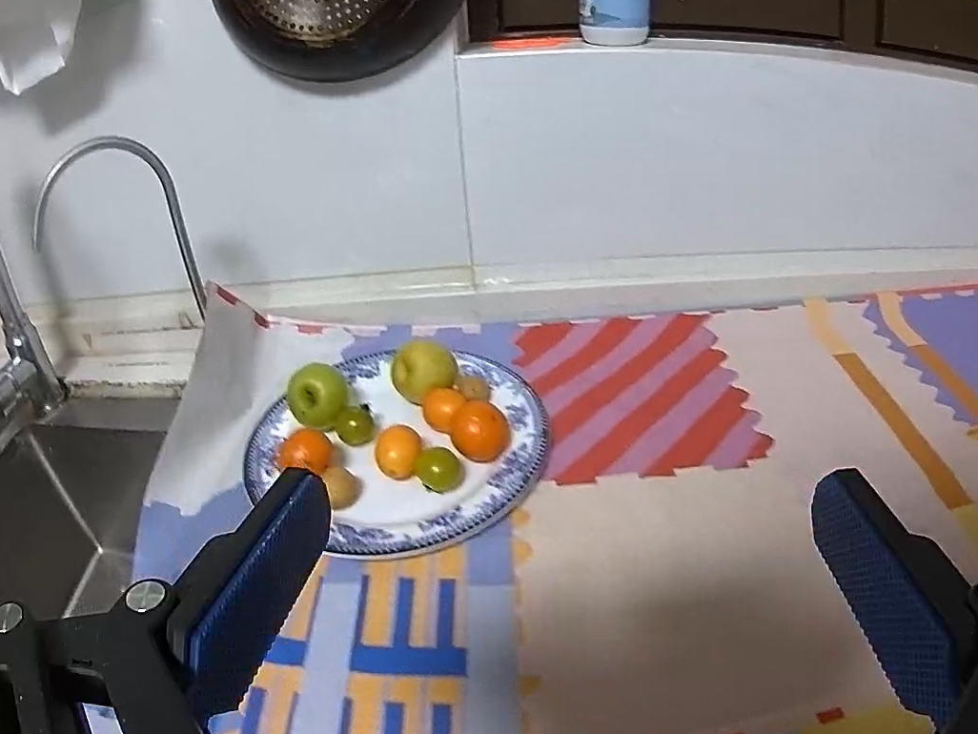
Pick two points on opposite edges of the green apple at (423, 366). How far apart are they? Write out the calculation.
Actual size ≈ 4.9 cm
Edges: (393, 385), (450, 351)
Size in the image = sqrt((450 - 393)^2 + (385 - 351)^2) = 66 px
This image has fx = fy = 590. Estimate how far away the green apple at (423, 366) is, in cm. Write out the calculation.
Distance from the camera = focal length * actual size / size in the image = 590 * 4.9 / 66 = 43.8 cm
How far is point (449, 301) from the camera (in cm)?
51.3
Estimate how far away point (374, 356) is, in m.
0.477
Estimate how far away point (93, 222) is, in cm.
45.2
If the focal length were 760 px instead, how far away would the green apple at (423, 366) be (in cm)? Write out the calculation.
Distance from the camera = focal length * actual size / size in the image = 760 * 4.9 / 66 = 56.4 cm
